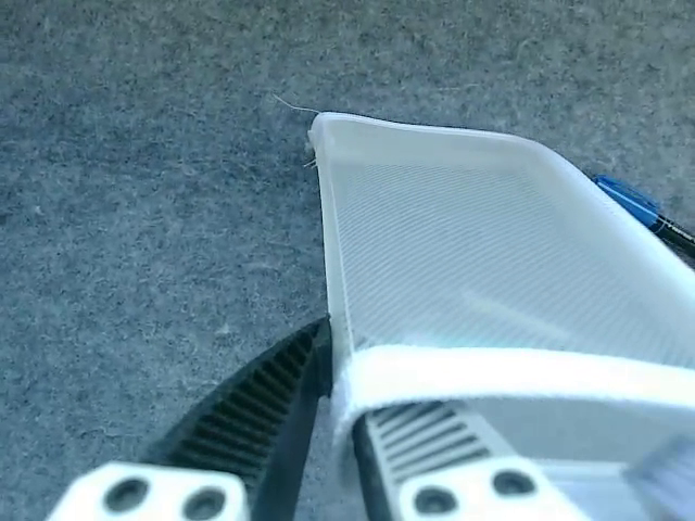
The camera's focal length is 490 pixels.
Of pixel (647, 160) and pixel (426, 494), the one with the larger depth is pixel (647, 160).
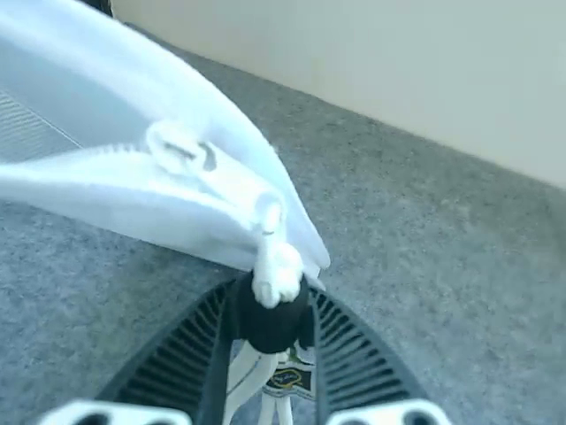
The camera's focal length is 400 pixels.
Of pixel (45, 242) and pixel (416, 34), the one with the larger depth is pixel (416, 34).
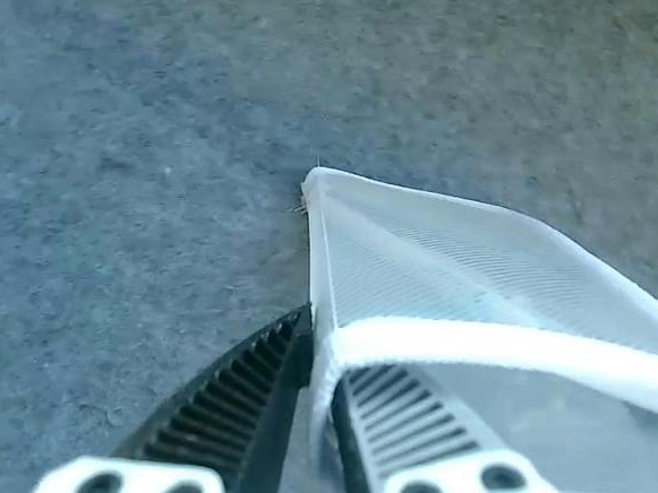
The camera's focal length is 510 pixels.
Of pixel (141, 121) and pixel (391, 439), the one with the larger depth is pixel (141, 121).
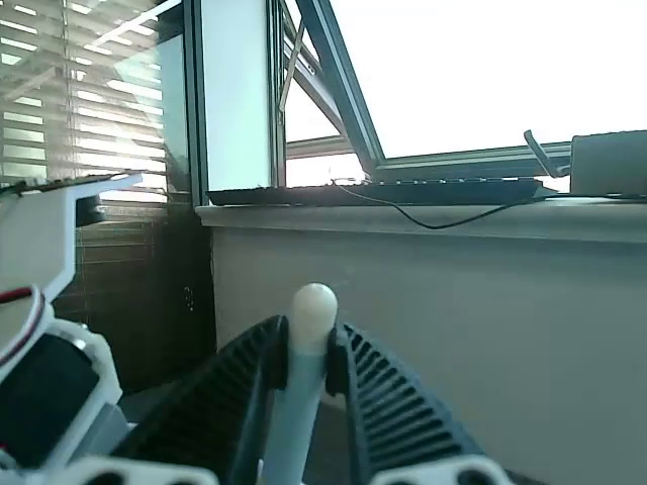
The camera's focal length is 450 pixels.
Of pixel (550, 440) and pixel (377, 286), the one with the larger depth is pixel (377, 286).
